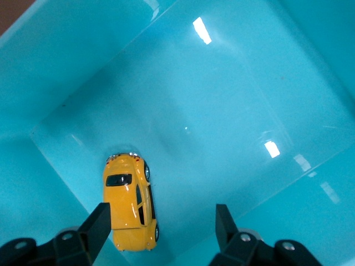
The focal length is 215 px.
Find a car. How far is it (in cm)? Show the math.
Position in the image: (130, 202)
Edges: (121, 153), (137, 251)
Apparent size = √((137 − 121)² + (251 − 153)²) = 99 px
Physical size ≈ 10.3 cm
Distance from the camera = focal length × physical size / apparent size = 215 × 10.3 / 99 = 22.4 cm
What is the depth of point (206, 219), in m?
0.234
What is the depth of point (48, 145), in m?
0.245
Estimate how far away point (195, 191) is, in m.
0.233
